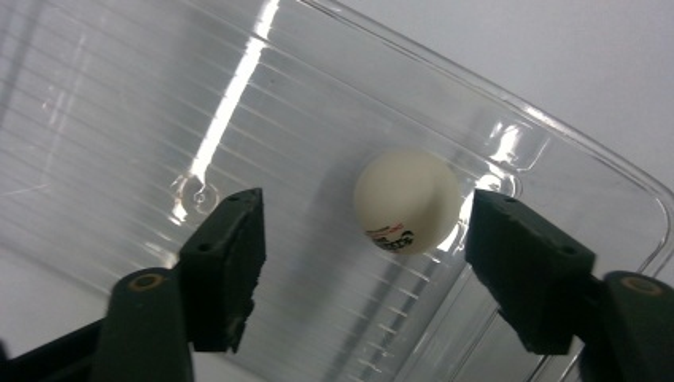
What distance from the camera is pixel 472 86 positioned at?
15.1cm

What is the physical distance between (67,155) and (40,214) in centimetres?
3.6

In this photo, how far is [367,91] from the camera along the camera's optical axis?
0.501 feet

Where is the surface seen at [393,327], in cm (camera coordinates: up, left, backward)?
(-6.6, -2.7, -16.8)

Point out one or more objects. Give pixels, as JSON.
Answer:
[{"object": "clear rectangular plastic tray", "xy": [558, 144]}]

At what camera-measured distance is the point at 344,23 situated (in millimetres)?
150

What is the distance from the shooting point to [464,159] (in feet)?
0.506

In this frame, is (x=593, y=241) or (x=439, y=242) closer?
(x=439, y=242)

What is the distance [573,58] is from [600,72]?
0.043 feet

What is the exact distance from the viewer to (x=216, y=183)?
16.4 centimetres

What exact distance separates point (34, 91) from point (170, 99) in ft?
0.227

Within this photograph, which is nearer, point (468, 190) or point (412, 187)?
point (412, 187)

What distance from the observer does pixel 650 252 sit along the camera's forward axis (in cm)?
15.7

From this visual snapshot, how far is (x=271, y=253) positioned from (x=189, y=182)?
0.052 m

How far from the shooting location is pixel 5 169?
174mm

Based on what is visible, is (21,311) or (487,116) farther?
(21,311)

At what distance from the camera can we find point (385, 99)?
0.502ft

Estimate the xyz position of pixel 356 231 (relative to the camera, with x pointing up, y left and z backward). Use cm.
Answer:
(-1.9, -0.9, -16.2)
